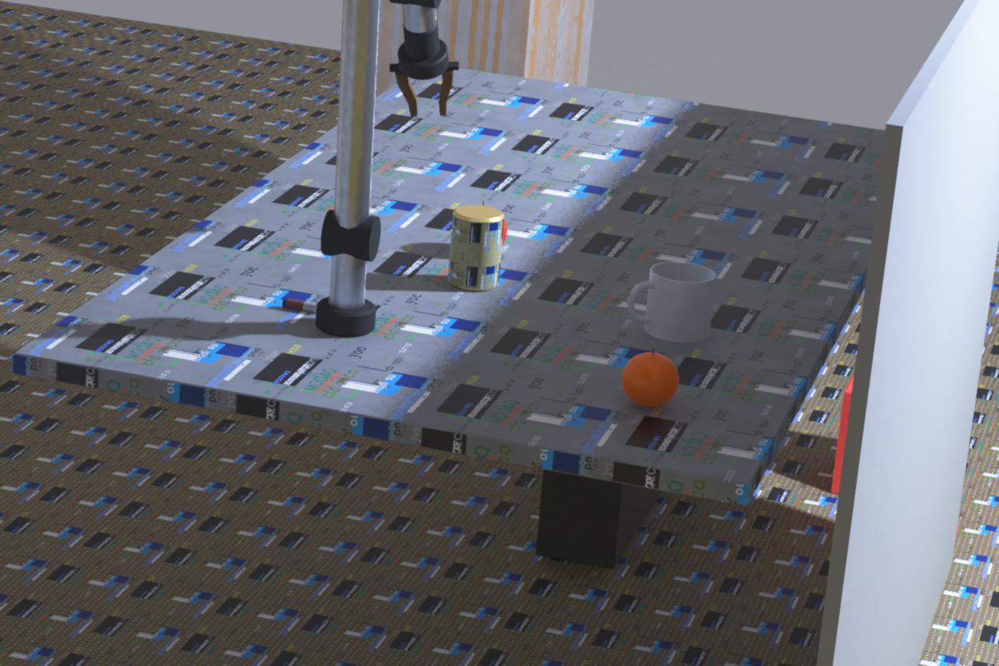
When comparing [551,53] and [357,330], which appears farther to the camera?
[551,53]

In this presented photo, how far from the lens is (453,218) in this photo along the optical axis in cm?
400.2

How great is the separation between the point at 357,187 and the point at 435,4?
0.38 m

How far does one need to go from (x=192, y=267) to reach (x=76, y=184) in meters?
3.19

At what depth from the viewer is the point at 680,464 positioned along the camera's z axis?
135.74 inches

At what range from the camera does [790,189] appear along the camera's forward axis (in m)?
4.65

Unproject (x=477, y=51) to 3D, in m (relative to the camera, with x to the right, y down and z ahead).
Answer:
(-0.047, -0.592, 5.876)

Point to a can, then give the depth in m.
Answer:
(475,248), 3.990 m

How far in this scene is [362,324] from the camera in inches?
149.13

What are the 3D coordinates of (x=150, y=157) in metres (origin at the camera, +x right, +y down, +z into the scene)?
(-0.926, -0.467, 7.423)

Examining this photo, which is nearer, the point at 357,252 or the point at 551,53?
the point at 357,252

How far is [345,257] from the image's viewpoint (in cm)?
376.6

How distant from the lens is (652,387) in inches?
141.39

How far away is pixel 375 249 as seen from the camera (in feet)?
12.43

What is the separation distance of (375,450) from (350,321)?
182.6 cm

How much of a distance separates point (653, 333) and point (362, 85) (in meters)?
0.56

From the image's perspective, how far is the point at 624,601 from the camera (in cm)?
500.0

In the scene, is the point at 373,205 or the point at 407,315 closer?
the point at 407,315
